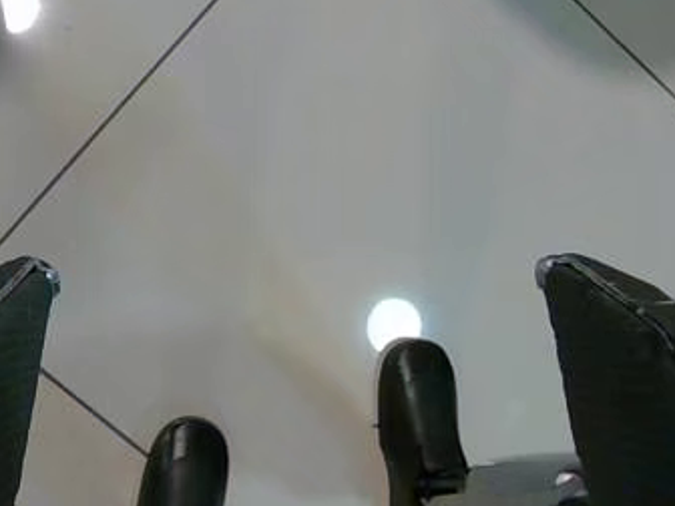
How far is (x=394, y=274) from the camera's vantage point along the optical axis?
2.414 ft

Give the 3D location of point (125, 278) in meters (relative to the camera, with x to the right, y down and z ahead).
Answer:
(-0.175, 0.021, 0.668)

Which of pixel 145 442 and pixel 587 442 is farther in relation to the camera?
pixel 145 442

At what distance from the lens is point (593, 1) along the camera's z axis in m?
0.828

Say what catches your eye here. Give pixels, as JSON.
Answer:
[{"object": "white tiled floor", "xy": [258, 125]}]

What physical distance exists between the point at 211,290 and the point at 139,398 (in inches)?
4.20

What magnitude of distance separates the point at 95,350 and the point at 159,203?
132 millimetres

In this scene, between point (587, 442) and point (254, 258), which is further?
point (254, 258)

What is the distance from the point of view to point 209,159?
0.693 m

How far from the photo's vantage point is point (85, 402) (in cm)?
65.5

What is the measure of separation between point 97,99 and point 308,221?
0.208m

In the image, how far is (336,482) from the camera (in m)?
0.714

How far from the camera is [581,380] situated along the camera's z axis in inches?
4.16

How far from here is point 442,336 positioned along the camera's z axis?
2.453 feet

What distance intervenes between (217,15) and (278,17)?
0.054 metres

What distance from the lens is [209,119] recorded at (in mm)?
695

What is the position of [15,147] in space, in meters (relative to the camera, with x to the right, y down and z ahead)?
(-0.265, -0.087, 0.648)
